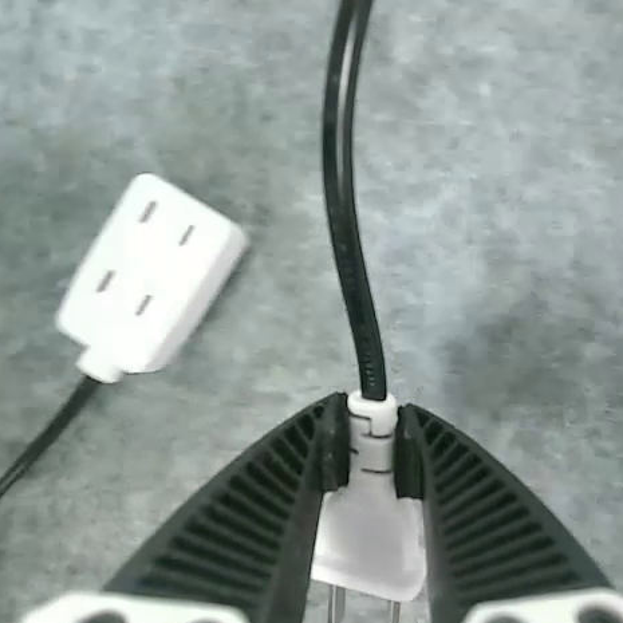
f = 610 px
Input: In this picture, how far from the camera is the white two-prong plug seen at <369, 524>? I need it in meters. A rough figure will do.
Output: 0.14 m
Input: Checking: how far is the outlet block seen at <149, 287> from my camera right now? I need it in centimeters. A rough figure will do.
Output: 17 cm
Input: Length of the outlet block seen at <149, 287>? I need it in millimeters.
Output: 59 mm
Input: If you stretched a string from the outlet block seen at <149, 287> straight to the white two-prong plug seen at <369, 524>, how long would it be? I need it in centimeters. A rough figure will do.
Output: 9 cm
